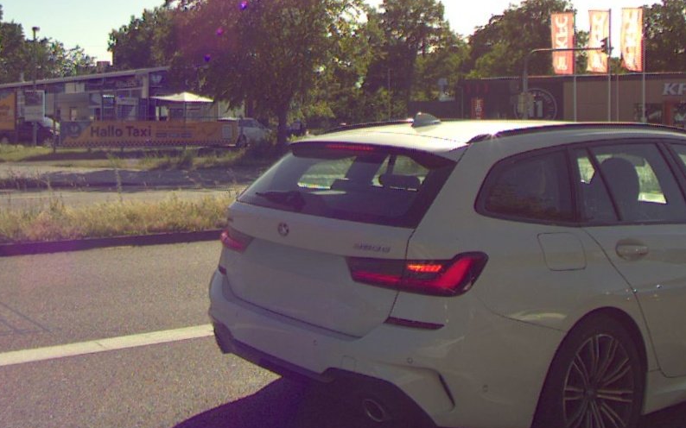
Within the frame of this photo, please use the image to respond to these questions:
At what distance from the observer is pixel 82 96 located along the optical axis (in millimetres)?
50155

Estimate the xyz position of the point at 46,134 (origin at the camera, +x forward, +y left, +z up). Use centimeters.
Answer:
(3558, 1291, 323)

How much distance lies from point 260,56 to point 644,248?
26.8 meters

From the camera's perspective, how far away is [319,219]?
3686 millimetres

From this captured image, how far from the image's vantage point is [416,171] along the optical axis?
370 centimetres

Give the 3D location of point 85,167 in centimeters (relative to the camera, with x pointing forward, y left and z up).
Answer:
(2550, 790, 128)

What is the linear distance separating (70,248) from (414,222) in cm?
592

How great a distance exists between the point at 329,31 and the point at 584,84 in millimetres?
52712

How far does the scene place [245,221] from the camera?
13.4 ft

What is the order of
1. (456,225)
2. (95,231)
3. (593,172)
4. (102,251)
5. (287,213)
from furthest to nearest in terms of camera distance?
(95,231)
(102,251)
(593,172)
(287,213)
(456,225)

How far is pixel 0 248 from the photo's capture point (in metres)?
8.35

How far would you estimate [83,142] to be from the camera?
3304 centimetres

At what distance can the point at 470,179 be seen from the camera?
3765mm

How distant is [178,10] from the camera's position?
30057 mm

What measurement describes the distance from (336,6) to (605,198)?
2852 centimetres

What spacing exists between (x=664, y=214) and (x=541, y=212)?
1.02 metres

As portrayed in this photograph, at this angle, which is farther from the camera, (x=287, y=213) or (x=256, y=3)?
(x=256, y=3)

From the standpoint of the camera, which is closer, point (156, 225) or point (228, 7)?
point (156, 225)

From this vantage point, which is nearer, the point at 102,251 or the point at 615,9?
the point at 102,251

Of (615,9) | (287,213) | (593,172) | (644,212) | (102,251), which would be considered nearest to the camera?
(287,213)

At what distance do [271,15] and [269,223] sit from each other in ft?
98.0

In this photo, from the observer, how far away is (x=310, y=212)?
12.4 ft

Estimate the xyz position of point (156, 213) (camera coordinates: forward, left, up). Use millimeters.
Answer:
(10097, 2227, -14)
